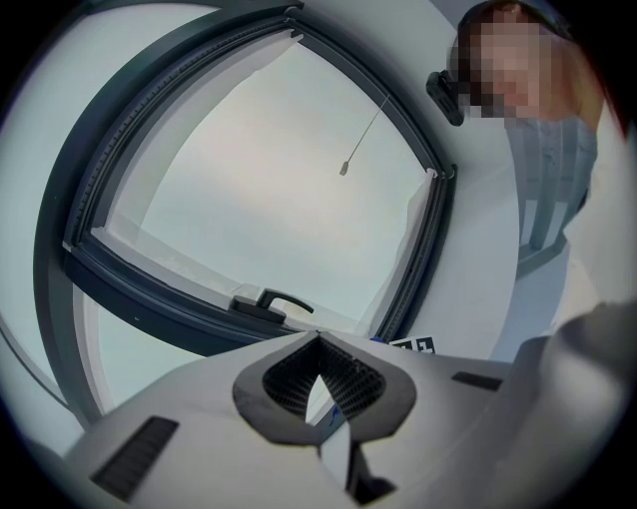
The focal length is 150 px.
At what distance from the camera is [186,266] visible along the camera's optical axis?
9.36 inches

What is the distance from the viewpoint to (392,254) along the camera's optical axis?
1.558ft

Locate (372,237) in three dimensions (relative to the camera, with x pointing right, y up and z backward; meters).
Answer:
(0.159, 0.051, -0.425)

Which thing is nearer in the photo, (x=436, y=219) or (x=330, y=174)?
(x=330, y=174)

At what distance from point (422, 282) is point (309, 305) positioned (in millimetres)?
390

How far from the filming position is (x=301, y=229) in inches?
13.00

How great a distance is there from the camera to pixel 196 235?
240 millimetres

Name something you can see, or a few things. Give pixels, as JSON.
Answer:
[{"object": "thin cord", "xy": [364, 134]}]

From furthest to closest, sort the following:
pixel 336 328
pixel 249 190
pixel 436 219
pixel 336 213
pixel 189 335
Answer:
pixel 436 219 > pixel 336 328 > pixel 336 213 > pixel 249 190 > pixel 189 335

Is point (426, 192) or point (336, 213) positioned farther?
point (426, 192)

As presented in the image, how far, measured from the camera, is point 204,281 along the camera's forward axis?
0.843 feet

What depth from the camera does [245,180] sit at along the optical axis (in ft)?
0.87

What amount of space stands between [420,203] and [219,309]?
700mm

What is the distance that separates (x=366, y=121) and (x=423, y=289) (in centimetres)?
57.3

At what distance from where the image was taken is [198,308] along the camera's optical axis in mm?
206

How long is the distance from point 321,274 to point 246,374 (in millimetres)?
318

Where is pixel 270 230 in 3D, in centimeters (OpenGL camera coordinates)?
(-10.0, 5.1, -30.2)

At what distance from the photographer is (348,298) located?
419mm
